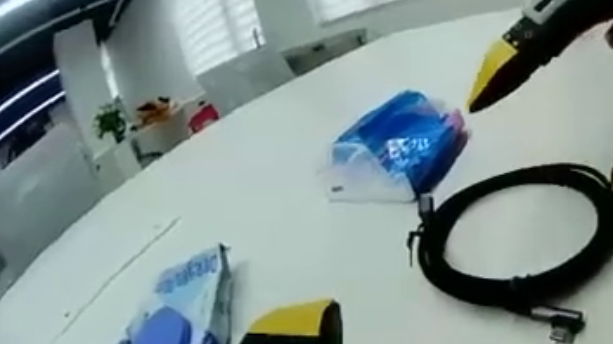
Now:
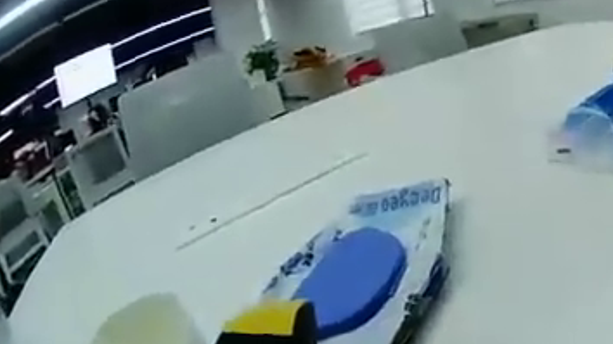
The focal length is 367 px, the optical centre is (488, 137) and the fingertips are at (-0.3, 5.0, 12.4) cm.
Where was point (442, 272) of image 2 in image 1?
out of view
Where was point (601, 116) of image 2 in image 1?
[362, 149]
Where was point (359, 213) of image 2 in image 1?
[161, 291]
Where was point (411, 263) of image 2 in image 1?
[193, 341]
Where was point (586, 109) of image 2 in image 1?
[347, 144]
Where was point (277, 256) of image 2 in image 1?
out of view
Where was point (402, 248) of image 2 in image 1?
[188, 325]
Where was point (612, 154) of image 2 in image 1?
[382, 185]
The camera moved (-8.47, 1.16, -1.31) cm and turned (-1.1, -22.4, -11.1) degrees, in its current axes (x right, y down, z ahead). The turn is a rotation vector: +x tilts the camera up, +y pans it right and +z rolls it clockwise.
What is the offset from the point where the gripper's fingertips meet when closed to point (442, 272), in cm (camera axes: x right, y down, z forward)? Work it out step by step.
Same point in image 1: out of view, so can't triangulate
Depth: about 21.7 cm
Right of the camera: about -2.9 cm
Down from the camera: about 8.4 cm
Offset = (right, down, depth) - fingertips = (-2.9, 8.4, 21.7) - (-0.3, 5.0, 12.4) = (-2.6, 3.4, 9.3) cm
Would closing now pinch that exact spot? no
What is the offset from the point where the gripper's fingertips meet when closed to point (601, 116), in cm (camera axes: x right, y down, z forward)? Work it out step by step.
Same point in image 1: (362, 149)
Lens distortion: too large to triangulate
Depth: about 30.7 cm
Right of the camera: about 9.8 cm
Down from the camera: about -1.8 cm
Offset = (right, down, depth) - fingertips = (9.8, -1.8, 30.7) - (-0.3, 5.0, 12.4) = (10.1, -6.8, 18.3) cm
Would closing now pinch that exact spot? no
